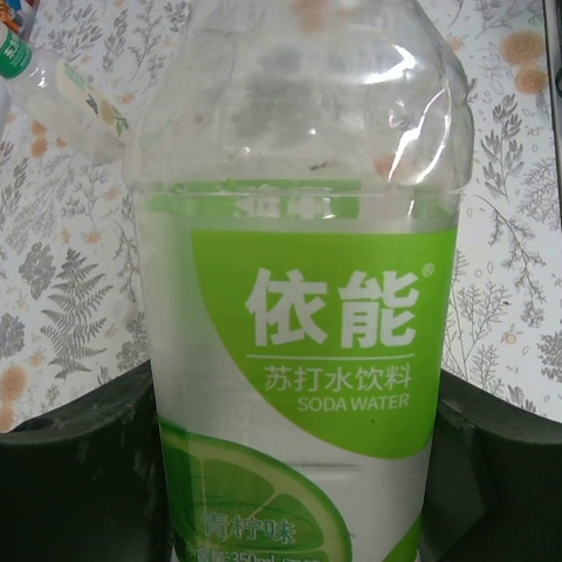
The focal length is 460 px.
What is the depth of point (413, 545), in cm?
9.1
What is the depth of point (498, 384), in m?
0.378
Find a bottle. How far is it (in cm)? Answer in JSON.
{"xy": [48, 88], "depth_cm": 46.1}
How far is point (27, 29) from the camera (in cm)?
73.2
